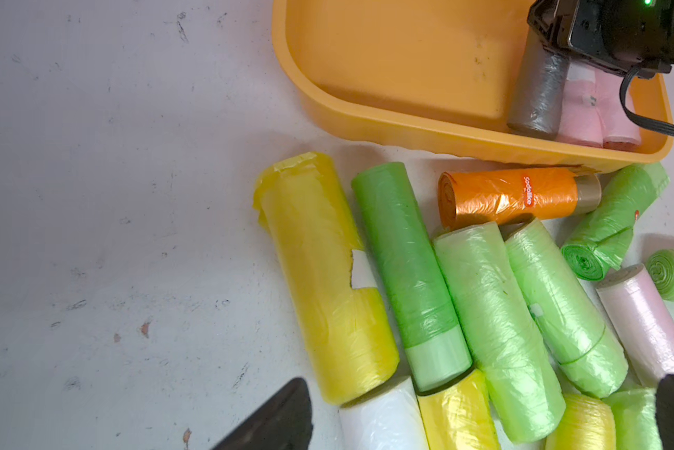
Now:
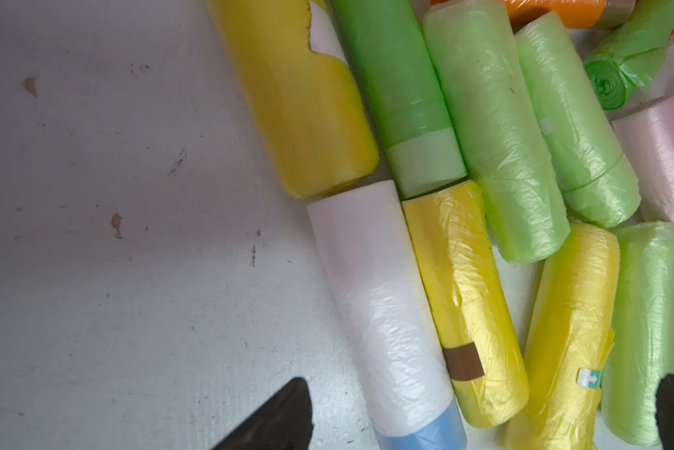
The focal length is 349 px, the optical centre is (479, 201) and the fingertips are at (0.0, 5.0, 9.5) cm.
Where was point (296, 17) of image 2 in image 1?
[342, 265]
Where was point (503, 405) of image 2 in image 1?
out of view
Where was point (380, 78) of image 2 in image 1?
[401, 294]
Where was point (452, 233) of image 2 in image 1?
[460, 425]
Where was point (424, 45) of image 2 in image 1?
[435, 261]
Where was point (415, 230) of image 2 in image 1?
[429, 425]
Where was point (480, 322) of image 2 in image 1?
out of view
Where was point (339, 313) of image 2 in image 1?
out of view
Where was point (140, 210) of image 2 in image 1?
[206, 423]
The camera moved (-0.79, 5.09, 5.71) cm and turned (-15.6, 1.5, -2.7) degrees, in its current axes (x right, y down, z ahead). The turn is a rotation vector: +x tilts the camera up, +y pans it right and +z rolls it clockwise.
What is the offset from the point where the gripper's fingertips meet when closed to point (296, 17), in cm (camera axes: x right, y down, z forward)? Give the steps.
In image 1: (342, 265)
Lens distortion: small, but non-square pixels can throw off triangulation
Depth ≈ 15.6 cm
Right of the camera ≈ -8.2 cm
Down from the camera ≈ -7.7 cm
Offset = (right, down, depth) - fingertips = (-8.2, -7.7, 15.6) - (0.0, 5.0, 9.5) = (-8.2, -12.7, 6.1) cm
Between the fingers? no
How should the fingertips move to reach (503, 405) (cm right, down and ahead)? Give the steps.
In image 1: out of view, so can't triangulate
Depth ≈ 19.9 cm
Right of the camera ≈ 1.3 cm
Down from the camera ≈ 10.9 cm
Offset = (right, down, depth) - fingertips = (1.3, 10.9, 19.9) - (0.0, 5.0, 9.5) = (1.3, 5.9, 10.4) cm
Between the fingers? no
